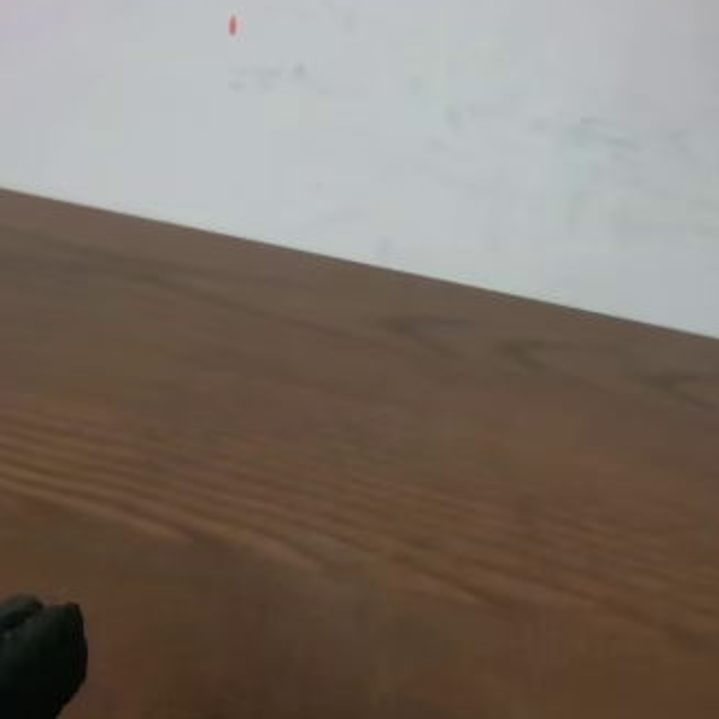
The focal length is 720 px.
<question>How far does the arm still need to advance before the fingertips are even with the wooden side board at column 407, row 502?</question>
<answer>approx. 24.9 cm</answer>
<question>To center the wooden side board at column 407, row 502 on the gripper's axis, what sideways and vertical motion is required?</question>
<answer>0.1 cm left; 15.3 cm down</answer>
